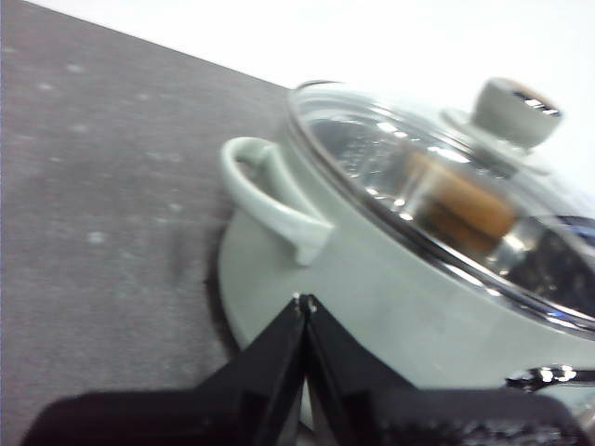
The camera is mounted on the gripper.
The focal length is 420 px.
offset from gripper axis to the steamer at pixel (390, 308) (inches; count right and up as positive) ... [1.4, -0.9]
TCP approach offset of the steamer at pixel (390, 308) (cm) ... 3.6
